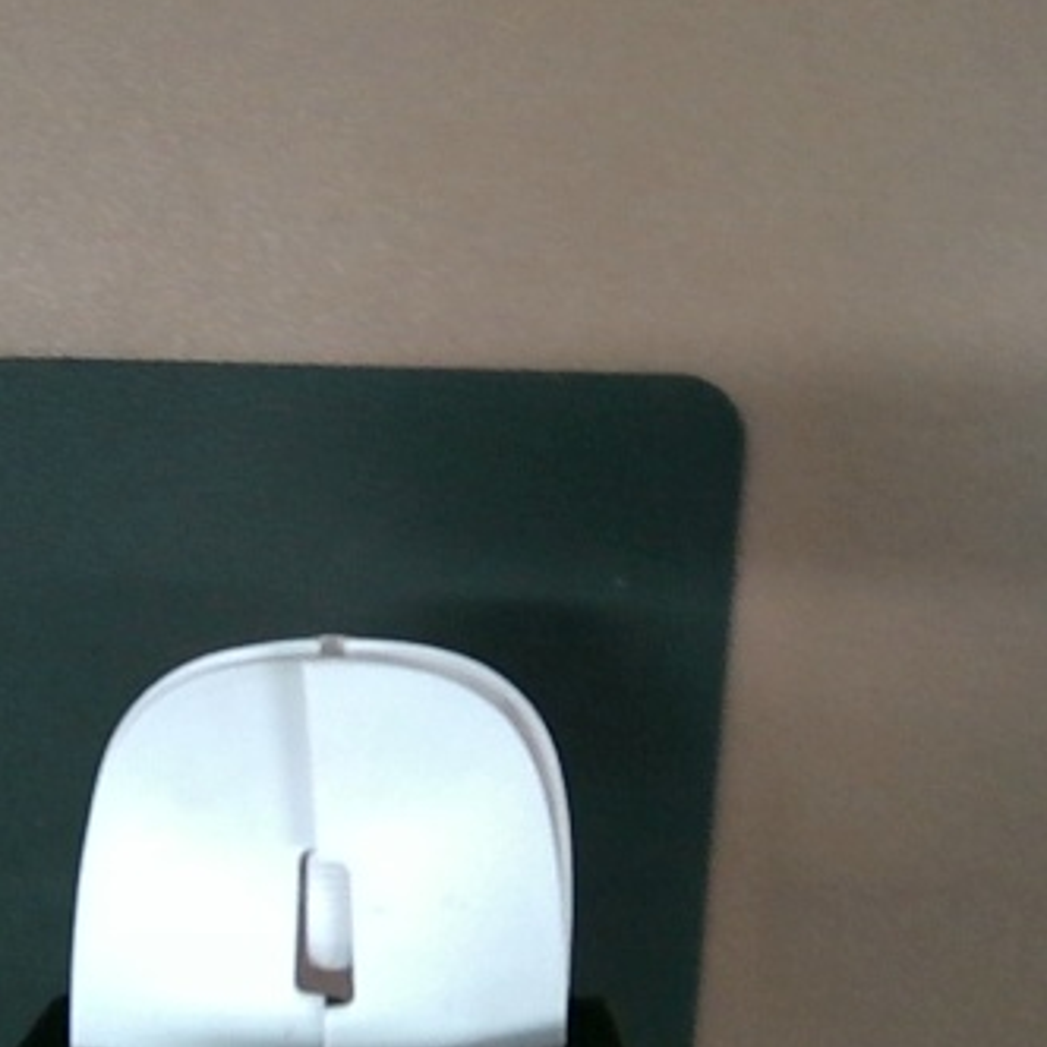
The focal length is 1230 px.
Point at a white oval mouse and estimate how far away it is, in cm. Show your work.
Pixel: (320, 931)
Edge pixels: (74, 1009), (566, 1009)
Apparent size = 566 - 74 = 492 px
Actual size ≈ 5.5 cm
Depth = focal length * actual size / apparent size = 1230 * 5.5 / 492 = 13.8 cm
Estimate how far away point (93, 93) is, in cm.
18.8
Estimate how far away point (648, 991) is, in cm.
20.8
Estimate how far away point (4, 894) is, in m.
0.216
